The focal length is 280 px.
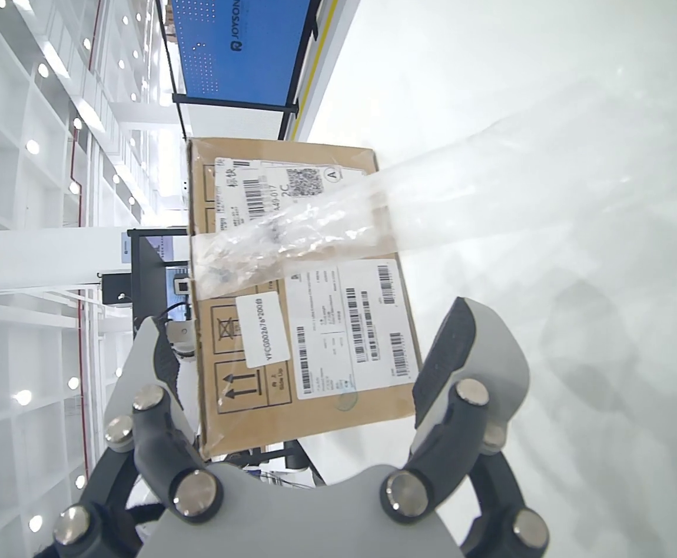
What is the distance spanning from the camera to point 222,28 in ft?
6.056

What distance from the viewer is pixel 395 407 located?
206mm

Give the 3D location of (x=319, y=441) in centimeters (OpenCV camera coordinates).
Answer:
(-4.0, 32.0, 53.5)

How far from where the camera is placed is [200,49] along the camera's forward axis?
1947 mm

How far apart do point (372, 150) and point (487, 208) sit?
0.454 ft

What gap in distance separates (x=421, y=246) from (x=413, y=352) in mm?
81

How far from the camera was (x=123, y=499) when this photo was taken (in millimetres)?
63

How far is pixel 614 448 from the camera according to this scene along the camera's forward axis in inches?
4.26

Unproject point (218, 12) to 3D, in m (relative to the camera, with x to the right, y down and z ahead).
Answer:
(-0.786, -1.757, 1.745)

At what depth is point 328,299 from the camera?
0.211 meters

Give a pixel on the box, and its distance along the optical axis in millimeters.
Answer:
[324, 328], 205 millimeters

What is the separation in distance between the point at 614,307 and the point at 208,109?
3107mm

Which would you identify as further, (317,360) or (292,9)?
(292,9)

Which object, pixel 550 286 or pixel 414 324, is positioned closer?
pixel 550 286

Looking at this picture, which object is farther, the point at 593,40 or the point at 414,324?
the point at 414,324

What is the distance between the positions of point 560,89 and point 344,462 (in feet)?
1.538

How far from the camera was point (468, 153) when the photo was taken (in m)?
0.166

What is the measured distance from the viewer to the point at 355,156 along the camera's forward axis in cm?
25.3
